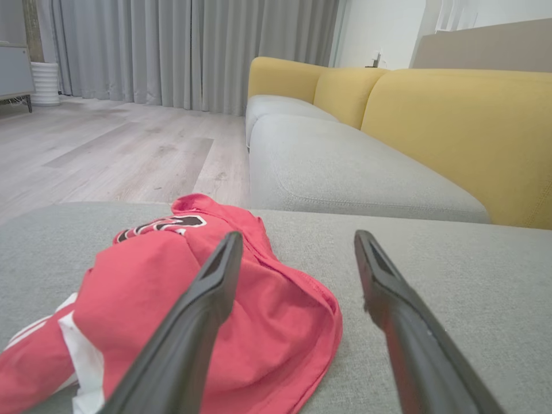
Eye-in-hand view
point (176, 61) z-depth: 325.8 centimeters
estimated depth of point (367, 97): 158.6 centimeters
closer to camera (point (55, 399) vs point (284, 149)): point (55, 399)
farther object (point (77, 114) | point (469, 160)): point (77, 114)
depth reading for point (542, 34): 89.2 centimeters
